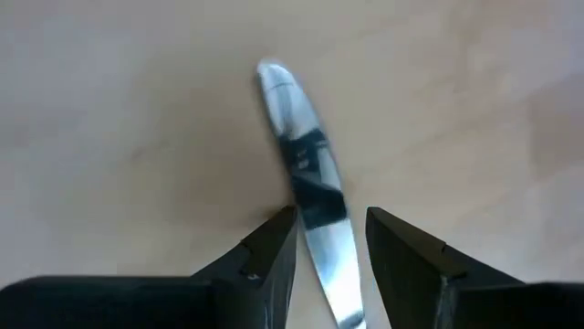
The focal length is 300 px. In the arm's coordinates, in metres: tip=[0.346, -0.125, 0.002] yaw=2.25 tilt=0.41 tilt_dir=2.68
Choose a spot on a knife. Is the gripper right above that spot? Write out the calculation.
Knife: pixel (318, 197)
Going straight down, the gripper lands at: (317, 215)
Gap right in the image ≈ 0.001 m
Gap up in the image ≈ 0.007 m
Image right, in the arm's axes = (cos(yaw), sin(yaw)) = (cos(2.25), sin(2.25)) = (-0.628, 0.778)
Image up, in the arm's axes = (-sin(yaw), cos(yaw)) = (-0.778, -0.628)
Move = gap right * image right + gap up * image up = 0.001 * (-0.628, 0.778) + 0.007 * (-0.778, -0.628) = (-0.006, -0.004) m
Goal = tip + move = (0.346, -0.125) + (-0.006, -0.004) = (0.340, -0.129) m
Length of the move = sqrt((-0.006)^2 + (-0.004)^2) = 0.007 m
Lined up (within 0.02 m)? 0.007 < 0.02, so yes
